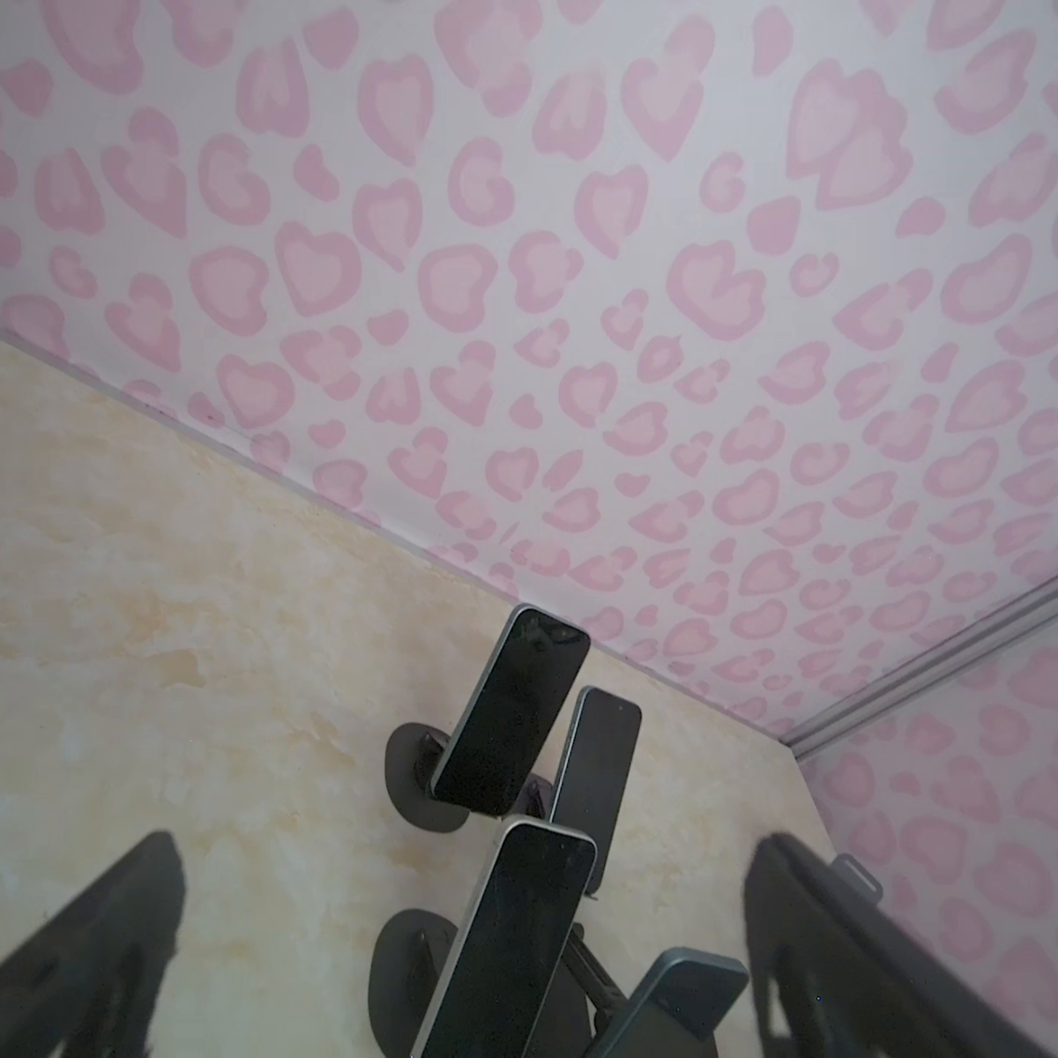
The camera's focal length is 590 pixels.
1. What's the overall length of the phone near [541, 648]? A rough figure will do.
6 inches.
